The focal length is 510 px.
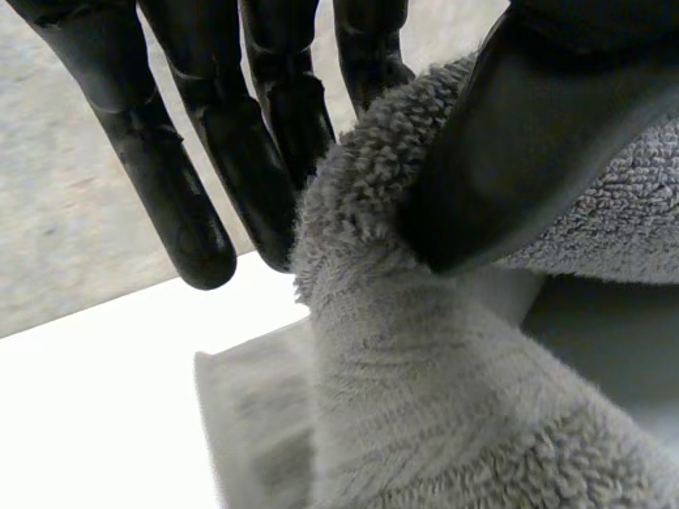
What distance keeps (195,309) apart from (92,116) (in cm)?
25.7

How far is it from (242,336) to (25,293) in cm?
32.8

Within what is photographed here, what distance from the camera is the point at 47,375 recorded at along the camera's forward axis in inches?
18.10

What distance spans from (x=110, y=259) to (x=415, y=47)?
1.609ft

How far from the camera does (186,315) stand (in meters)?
0.520

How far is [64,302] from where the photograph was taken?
61.6cm

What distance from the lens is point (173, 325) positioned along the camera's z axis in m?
0.500

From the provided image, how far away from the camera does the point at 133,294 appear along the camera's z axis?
0.632 m

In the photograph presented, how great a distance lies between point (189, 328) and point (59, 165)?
0.265 m

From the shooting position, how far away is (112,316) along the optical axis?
0.575 m

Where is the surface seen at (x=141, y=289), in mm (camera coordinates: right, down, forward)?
(-246, 43, 644)

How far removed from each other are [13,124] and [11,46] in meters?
0.079

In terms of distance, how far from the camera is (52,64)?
1.853 ft

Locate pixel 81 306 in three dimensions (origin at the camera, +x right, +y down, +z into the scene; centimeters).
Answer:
(-31.0, 6.2, 62.2)

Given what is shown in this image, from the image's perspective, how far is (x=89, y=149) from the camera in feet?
1.948

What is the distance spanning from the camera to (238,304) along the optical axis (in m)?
0.510

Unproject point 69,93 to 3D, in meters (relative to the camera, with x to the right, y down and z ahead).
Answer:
(-0.296, -0.177, 0.576)
